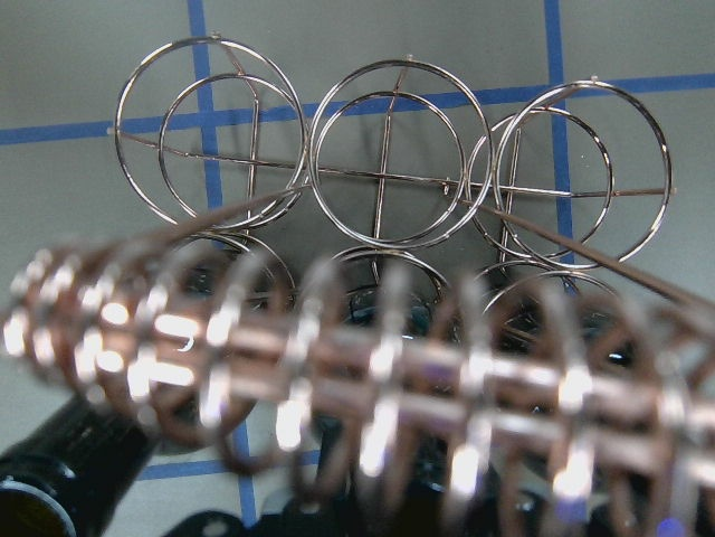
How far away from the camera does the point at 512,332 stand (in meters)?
0.260

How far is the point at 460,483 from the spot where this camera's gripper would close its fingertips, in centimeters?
3.4

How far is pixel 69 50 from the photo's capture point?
0.339 meters

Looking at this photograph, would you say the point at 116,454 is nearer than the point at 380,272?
Yes

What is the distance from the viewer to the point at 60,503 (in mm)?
104

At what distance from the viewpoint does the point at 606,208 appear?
355 millimetres

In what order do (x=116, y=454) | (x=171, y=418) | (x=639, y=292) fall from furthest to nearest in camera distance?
(x=639, y=292) > (x=171, y=418) > (x=116, y=454)

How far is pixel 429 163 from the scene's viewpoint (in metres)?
0.352

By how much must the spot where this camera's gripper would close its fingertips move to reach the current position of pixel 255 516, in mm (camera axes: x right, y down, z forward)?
(-89, 119, 209)

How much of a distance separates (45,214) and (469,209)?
286mm

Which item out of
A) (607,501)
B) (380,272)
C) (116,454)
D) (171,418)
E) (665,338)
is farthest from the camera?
(380,272)

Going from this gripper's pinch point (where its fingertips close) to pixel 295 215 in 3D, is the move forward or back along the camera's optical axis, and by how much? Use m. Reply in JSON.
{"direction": "forward", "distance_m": 0.192}

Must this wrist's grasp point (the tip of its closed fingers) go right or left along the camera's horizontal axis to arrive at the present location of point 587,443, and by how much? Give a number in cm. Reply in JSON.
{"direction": "right", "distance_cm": 4.3}

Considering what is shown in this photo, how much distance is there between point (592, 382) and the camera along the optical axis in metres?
0.127

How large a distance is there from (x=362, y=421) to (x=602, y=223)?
0.296 m

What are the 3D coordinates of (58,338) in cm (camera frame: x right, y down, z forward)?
(-8.1, 1.9, 13.7)

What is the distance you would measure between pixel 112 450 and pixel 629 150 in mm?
358

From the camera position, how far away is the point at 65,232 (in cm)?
34.9

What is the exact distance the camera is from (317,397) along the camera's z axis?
0.366 ft

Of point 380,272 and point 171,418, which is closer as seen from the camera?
point 171,418

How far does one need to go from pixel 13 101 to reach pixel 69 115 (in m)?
0.038

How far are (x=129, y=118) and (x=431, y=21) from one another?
0.212 m

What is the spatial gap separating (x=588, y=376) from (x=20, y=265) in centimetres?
36.6

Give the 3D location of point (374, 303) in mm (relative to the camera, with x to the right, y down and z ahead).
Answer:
(5, 20, 264)

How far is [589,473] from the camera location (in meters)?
0.126

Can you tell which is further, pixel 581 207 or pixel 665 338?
pixel 581 207

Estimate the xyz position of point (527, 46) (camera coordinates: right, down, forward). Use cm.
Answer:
(11.0, -14.7, 34.7)
